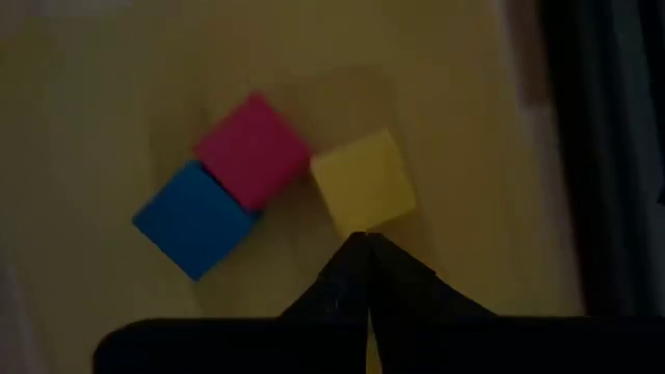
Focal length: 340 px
Setting something down next to the pink cube at (253, 149) but not between the pink cube at (253, 149) and the yellow cube at (363, 179), which side of the pink cube at (253, 149) should it go, right or left?
Answer: left
Moving the blue cube at (192, 217) only sideways to close the gap with the yellow cube at (363, 179), does it go left or right?
Answer: right
